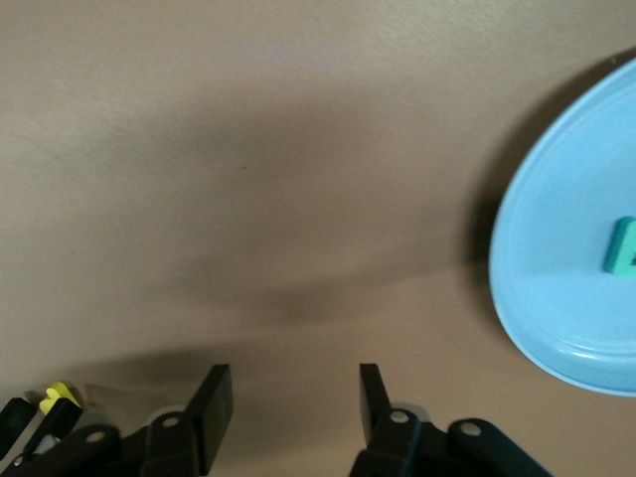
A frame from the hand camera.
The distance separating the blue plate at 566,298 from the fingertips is 17.0 cm.
